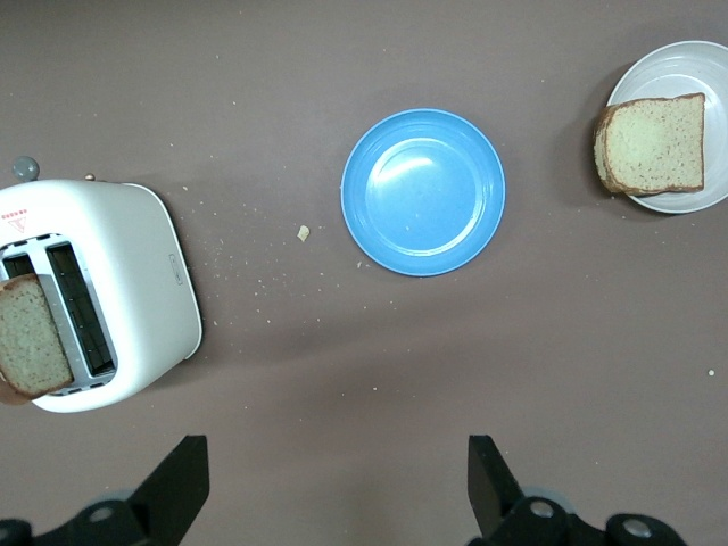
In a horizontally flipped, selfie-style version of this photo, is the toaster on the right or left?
right
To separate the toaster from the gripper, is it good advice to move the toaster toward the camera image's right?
no
